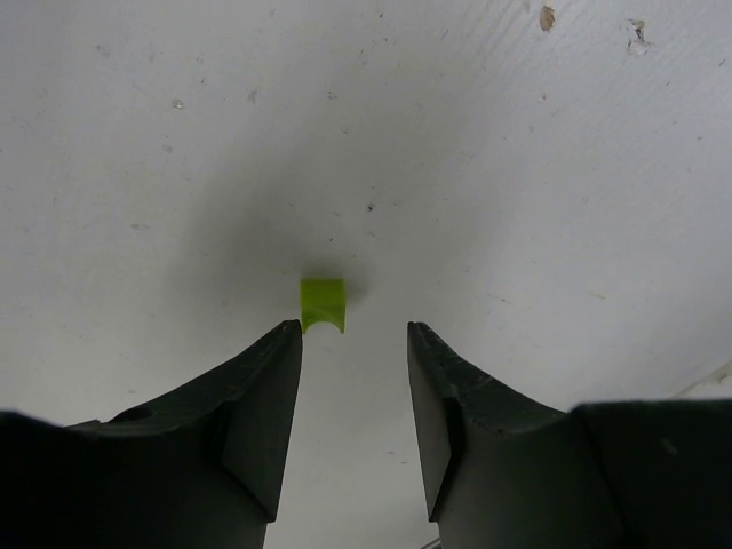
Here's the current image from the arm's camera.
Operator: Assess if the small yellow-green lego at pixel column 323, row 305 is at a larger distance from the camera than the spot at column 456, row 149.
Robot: Yes.
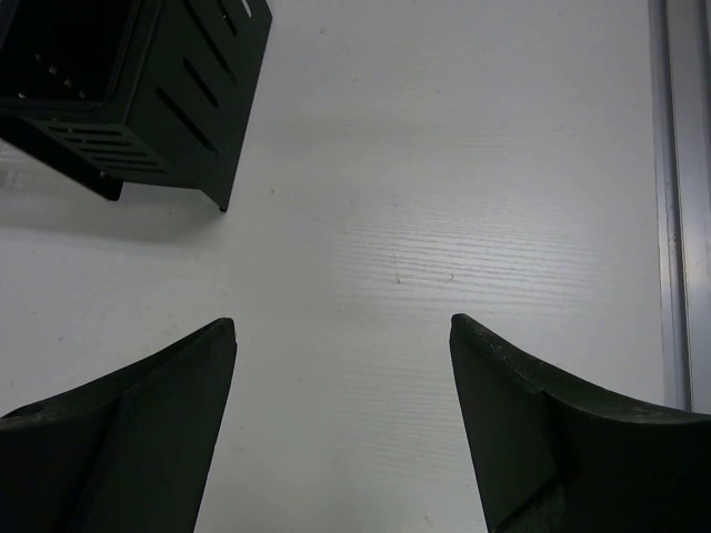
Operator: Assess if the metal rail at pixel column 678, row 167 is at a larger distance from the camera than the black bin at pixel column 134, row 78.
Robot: Yes.
